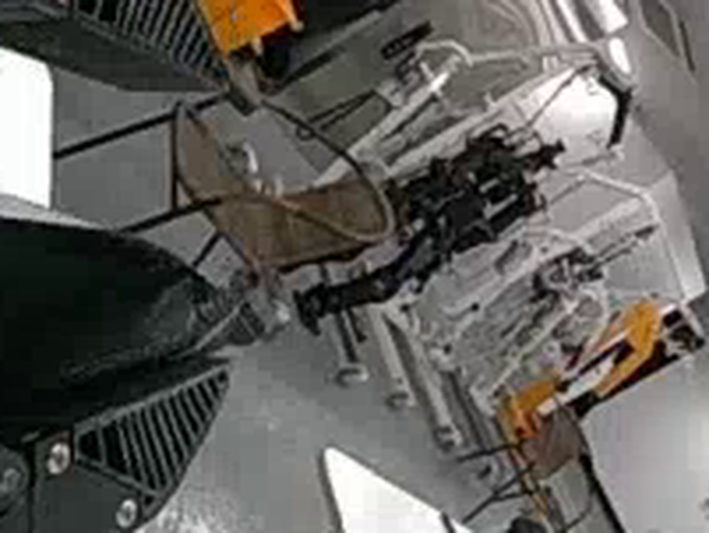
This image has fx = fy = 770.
Measure the point at 668,390 to the point at 421,319, straight line.
[A] 4.18 metres
[B] 0.92 metres
[C] 8.90 metres
[D] 1.97 metres
A
Measure the point at 259,418 to the point at 386,365, straight line.
[A] 1.57 metres
[B] 0.77 metres
[C] 3.19 metres
[D] 6.46 metres
A
Measure the point at 336,517 to the point at 343,432, straight line.
[A] 2.30 metres
[B] 1.57 metres
A
